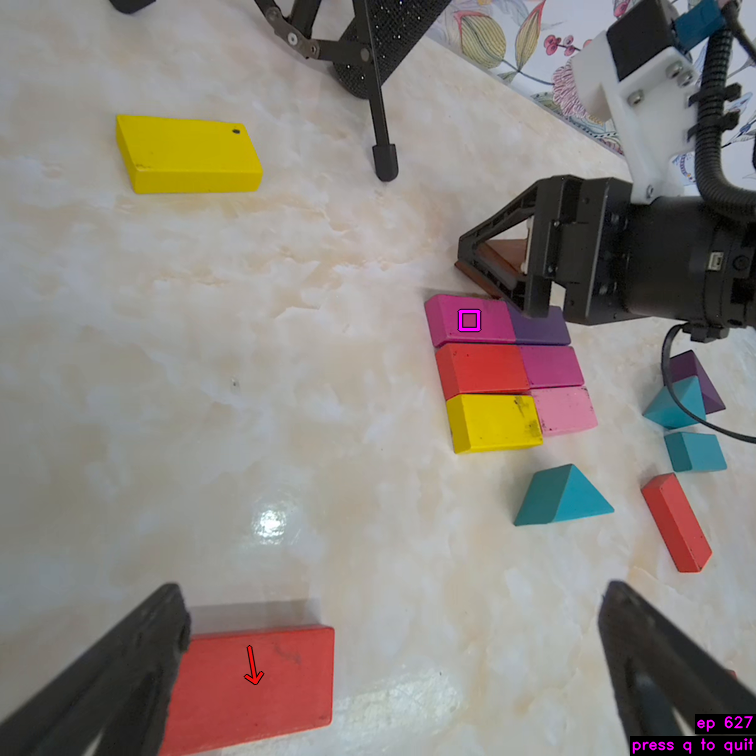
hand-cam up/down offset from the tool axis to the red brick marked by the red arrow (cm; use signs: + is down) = 7
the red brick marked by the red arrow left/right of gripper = left
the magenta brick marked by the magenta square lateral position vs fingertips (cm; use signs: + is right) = 5
